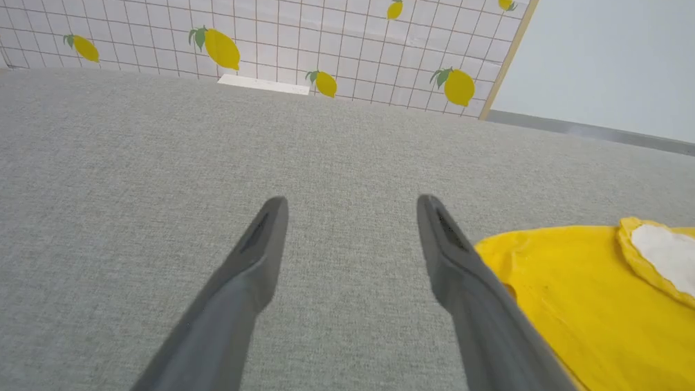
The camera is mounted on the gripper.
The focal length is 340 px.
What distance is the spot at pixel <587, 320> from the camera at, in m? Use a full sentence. The spot at pixel <587, 320> lies at roughly 0.180 m from the camera.
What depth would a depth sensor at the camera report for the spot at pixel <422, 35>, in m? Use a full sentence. Seen from the camera, the spot at pixel <422, 35> lies at a depth of 0.774 m.
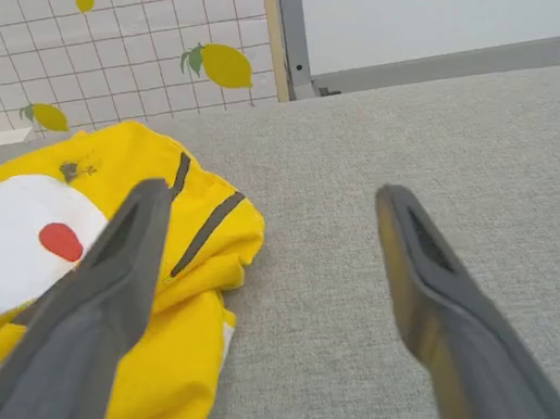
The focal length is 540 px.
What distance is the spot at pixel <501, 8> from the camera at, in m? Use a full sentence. The spot at pixel <501, 8> lies at roughly 1.090 m from the camera.
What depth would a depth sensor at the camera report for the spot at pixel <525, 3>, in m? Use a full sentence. Seen from the camera, the spot at pixel <525, 3> lies at a depth of 1.088 m.
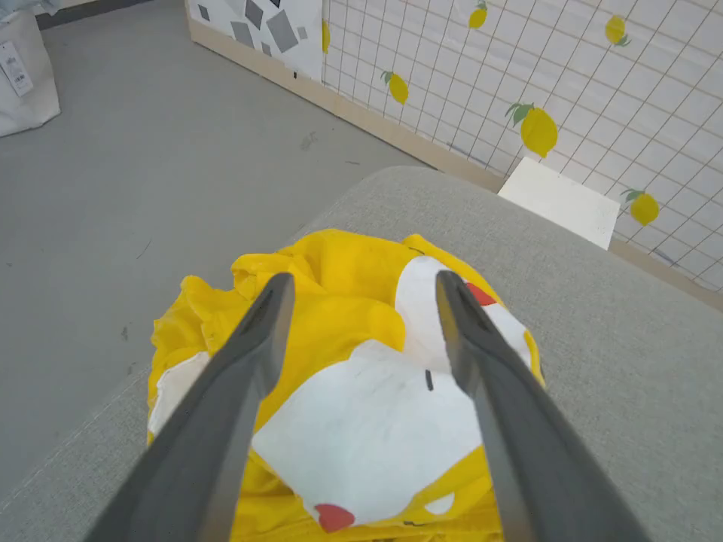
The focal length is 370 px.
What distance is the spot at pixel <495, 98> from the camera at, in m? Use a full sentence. The spot at pixel <495, 98> lies at roughly 0.776 m from the camera.
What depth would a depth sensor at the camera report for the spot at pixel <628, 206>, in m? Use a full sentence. Seen from the camera, the spot at pixel <628, 206> lies at a depth of 0.765 m.
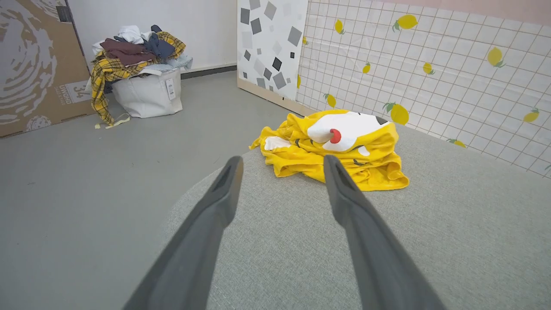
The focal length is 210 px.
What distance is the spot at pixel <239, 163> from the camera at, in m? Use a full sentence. The spot at pixel <239, 163> lies at roughly 0.106 m from the camera.
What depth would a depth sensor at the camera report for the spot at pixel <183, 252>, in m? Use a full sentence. Seen from the camera, the spot at pixel <183, 252> lies at a depth of 0.061 m.
